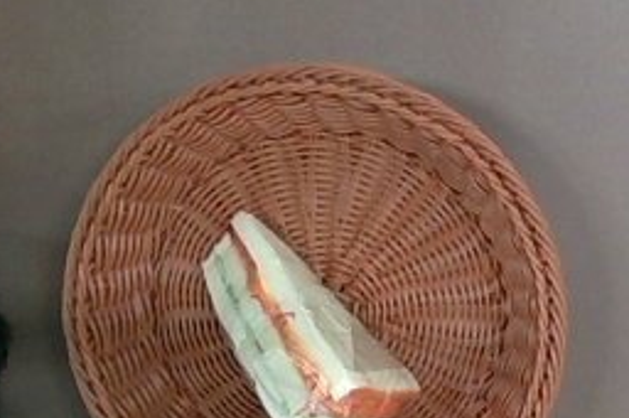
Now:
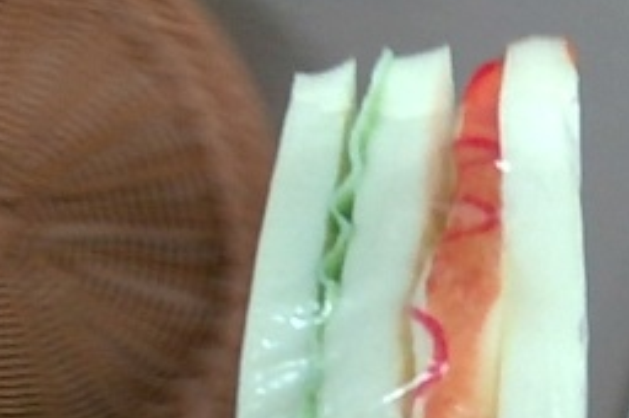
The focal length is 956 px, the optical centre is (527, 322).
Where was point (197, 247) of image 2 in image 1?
[481, 285]
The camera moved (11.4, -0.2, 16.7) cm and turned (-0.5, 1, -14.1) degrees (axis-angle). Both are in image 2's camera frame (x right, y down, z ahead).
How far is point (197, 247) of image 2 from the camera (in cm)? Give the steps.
In image 1: (481, 285)
Lens distortion: small
Corrected for the turn = (481, 285) rotated by (0.5, -1, 14.1) degrees = (476, 265)
Disparity in x = 476 − 197 = 279 px
Pixels from centre = 476 − 527 = -51 px
Depth = (focal length × move right − pixels from centre × move ahead) ÷ disparity = (956 × 11.4 − (-51) × 16.7) ÷ 279 = (10898.4 − (-851.7)) ÷ 279 = 11750.1 ÷ 279 = 42.1 cm
